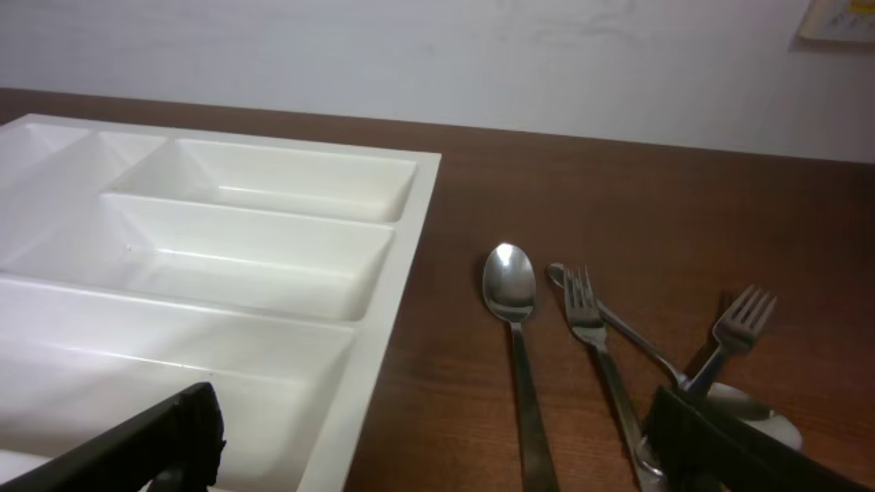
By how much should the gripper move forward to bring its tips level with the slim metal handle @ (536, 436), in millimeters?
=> 114
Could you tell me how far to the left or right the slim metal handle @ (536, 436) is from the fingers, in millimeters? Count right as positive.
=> 59
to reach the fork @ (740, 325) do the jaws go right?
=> Yes.
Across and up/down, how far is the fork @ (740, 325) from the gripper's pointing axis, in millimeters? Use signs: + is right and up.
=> (225, -118)
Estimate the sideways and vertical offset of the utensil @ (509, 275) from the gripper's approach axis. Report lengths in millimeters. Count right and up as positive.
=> (55, -87)
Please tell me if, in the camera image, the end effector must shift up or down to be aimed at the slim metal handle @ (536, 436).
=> down
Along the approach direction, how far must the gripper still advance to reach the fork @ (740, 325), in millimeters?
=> 200
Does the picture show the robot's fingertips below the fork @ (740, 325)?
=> Yes.
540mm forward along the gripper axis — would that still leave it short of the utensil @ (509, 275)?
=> No.
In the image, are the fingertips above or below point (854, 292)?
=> Below.
